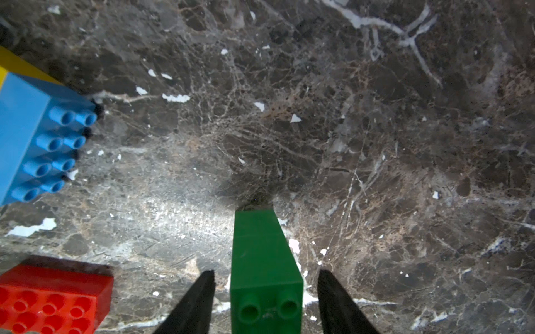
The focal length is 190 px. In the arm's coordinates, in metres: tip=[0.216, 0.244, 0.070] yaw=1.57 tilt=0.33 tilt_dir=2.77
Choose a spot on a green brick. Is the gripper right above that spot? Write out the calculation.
Green brick: pixel (266, 280)
Going straight down, the gripper lands at: (266, 278)
Offset right in the picture ≈ -0.002 m
Offset up in the picture ≈ 0.009 m
Picture right, in the arm's axes = (cos(yaw), sin(yaw)) = (cos(1.57), sin(1.57)) = (0.001, 1.000)
Picture up, in the arm's axes = (-sin(yaw), cos(yaw)) = (-1.000, 0.001)
Move = offset right * picture right + offset up * picture up = -0.002 * (0.001, 1.000) + 0.009 * (-1.000, 0.001) = (-0.009, -0.002) m
New position = tip + move = (0.216, 0.244) + (-0.009, -0.002) = (0.207, 0.242) m
Distance to move = sqrt((-0.009)^2 + (-0.002)^2) = 0.009 m
Lined up (within 0.02 m)? 0.009 < 0.02, so yes
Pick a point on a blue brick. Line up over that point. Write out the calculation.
Blue brick: pixel (47, 115)
Going straight down, the gripper lands at: (266, 278)
Offset right in the picture ≈ -0.111 m
Offset up in the picture ≈ 0.076 m
Picture right, in the arm's axes = (cos(yaw), sin(yaw)) = (cos(1.57), sin(1.57)) = (0.001, 1.000)
Picture up, in the arm's axes = (-sin(yaw), cos(yaw)) = (-1.000, 0.001)
Move = offset right * picture right + offset up * picture up = -0.111 * (0.001, 1.000) + 0.076 * (-1.000, 0.001) = (-0.076, -0.111) m
New position = tip + move = (0.216, 0.244) + (-0.076, -0.111) = (0.140, 0.133) m
Distance to move = sqrt((-0.076)^2 + (-0.111)^2) = 0.135 m
Lined up before moving (within 0.02 m)? 0.135 >= 0.02, so no
